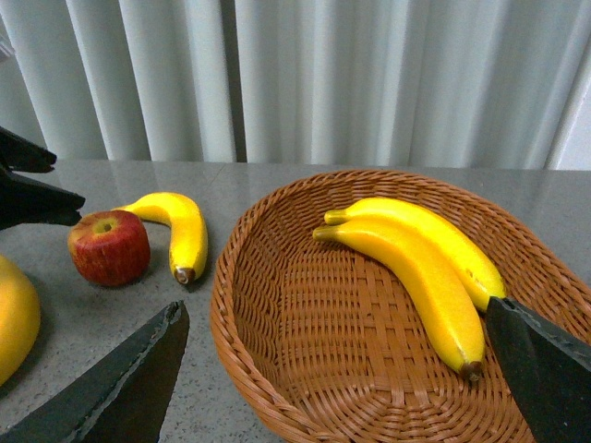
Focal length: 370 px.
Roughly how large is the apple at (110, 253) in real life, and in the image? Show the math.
Real size ≈ 7.6 cm
Endpoints: (100, 211), (118, 285)
Apparent size = sqrt((118 - 100)^2 + (285 - 211)^2) = 76 px
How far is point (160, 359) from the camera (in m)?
0.08
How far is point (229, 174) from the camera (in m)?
0.60
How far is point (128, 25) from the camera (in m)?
0.54
